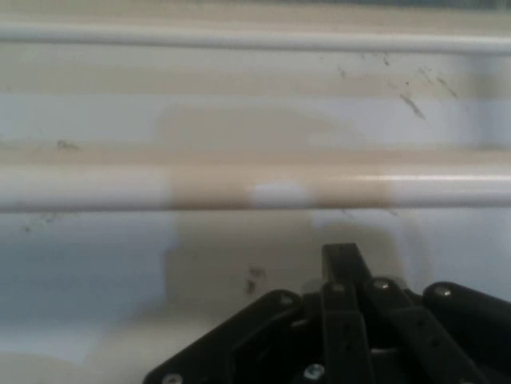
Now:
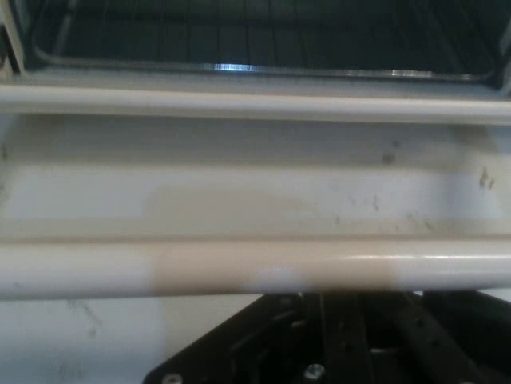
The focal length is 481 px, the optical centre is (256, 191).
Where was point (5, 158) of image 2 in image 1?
out of view
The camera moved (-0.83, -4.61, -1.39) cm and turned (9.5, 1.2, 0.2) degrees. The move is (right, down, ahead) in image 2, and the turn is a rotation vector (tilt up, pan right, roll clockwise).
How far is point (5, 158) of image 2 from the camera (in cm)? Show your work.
In image 1: out of view, so can't triangulate
Depth by eye ≈ 36.1 cm
